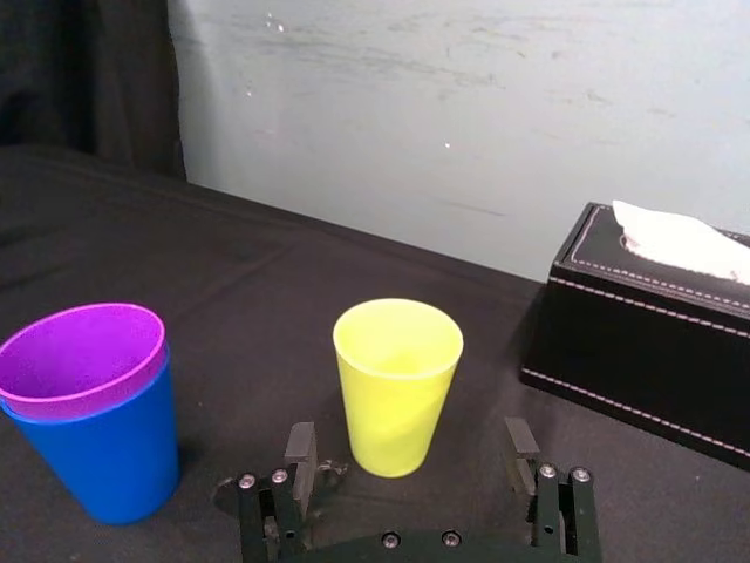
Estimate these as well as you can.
Operator: Measured side to side, is the yellow-green cup at (400, 346) larger than 100 millimeters? True or false?
Robot: False.
Operator: Tell me how long the yellow-green cup at (400, 346) is, end to end. Answer in a sentence.
Robot: That's around 92 millimeters.
Operator: Say the depth of the yellow-green cup at (400, 346). Answer in a sentence.
Robot: That's 260 millimeters.
Operator: Please tell me the depth of the purple cup at (84, 358) as seen from the camera. Tell me briefly.
Robot: Roughly 221 millimeters from the viewpoint.
